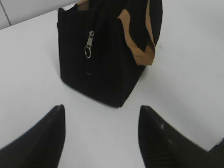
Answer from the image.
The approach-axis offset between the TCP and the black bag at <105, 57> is 0.20 m.
